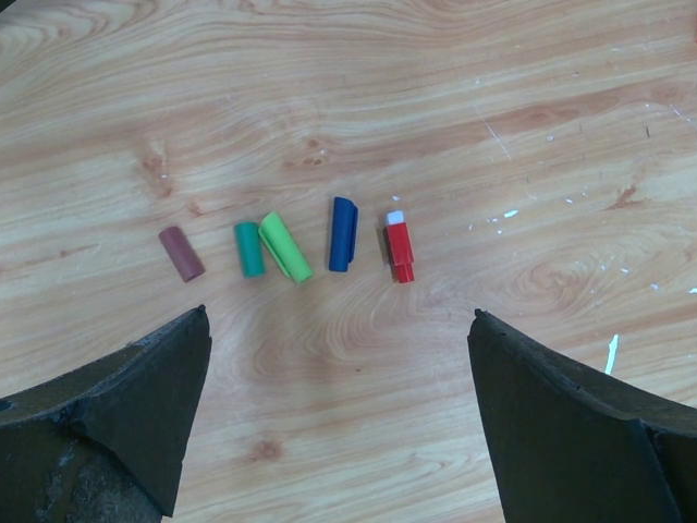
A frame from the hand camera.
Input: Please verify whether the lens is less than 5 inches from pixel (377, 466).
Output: No
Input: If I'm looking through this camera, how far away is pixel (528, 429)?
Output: Pixel (528, 429) sits about 103 millimeters away.
